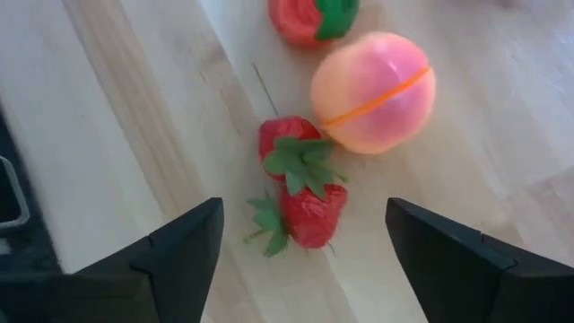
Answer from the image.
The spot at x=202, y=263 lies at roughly 0.08 meters from the camera.
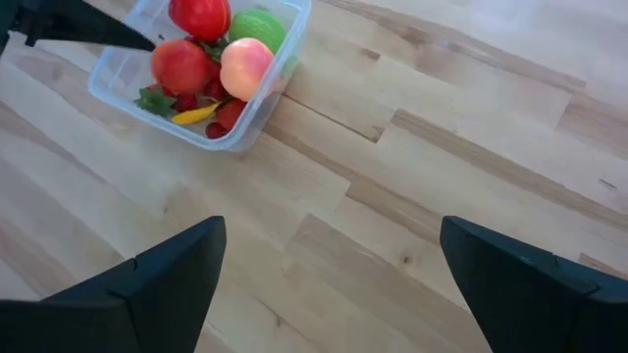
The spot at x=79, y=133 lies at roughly 0.36 meters from the camera.
